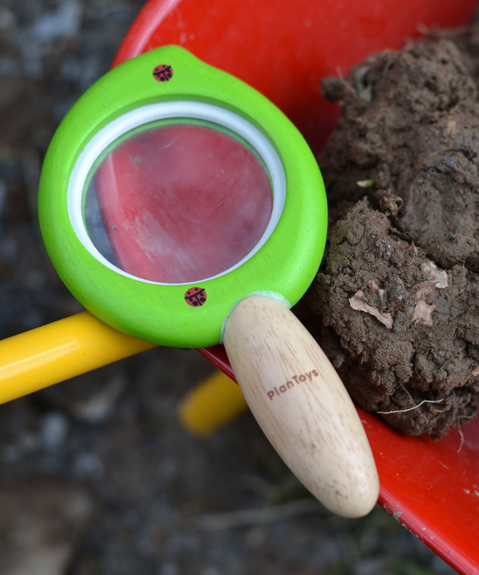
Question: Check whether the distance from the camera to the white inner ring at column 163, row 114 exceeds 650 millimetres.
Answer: No

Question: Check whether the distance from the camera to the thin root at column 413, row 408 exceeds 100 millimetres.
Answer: Yes

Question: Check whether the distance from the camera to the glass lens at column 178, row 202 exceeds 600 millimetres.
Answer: No

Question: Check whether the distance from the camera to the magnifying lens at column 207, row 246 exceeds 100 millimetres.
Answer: Yes

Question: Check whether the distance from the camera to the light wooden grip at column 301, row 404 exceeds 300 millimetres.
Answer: No

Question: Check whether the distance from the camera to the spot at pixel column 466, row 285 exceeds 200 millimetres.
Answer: Yes

